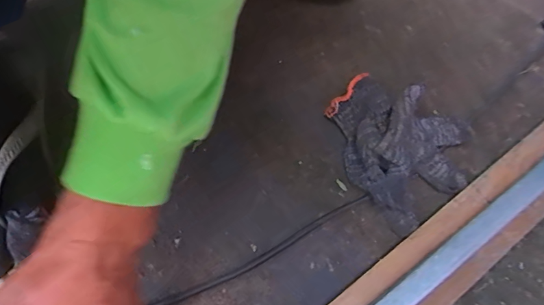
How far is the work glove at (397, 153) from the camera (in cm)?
39.4
